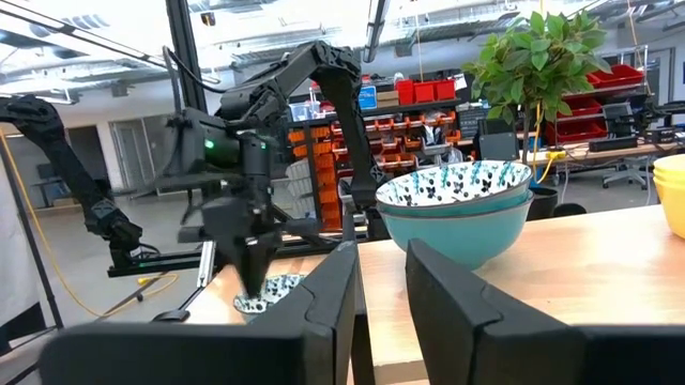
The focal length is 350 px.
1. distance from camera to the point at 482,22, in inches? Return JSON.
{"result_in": 183.9}
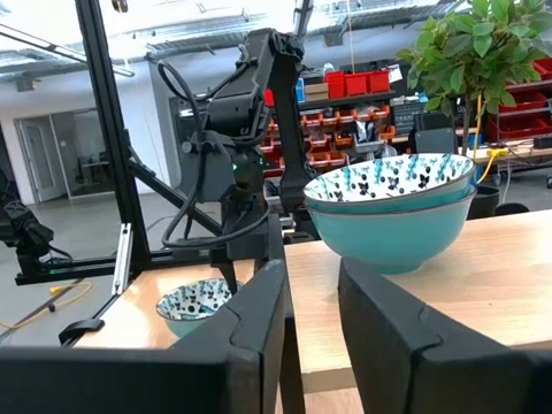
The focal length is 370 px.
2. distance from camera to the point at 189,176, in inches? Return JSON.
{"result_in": 16.4}
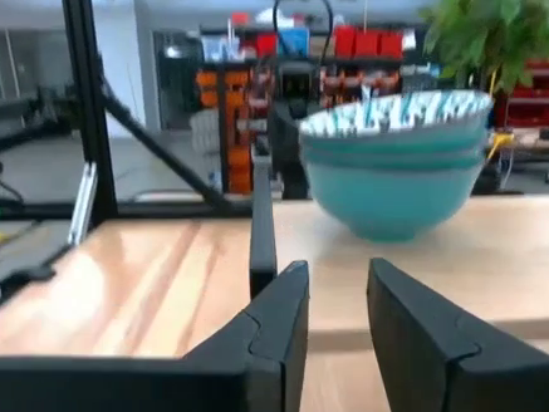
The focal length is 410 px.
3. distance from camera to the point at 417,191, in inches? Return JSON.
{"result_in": 8.8}
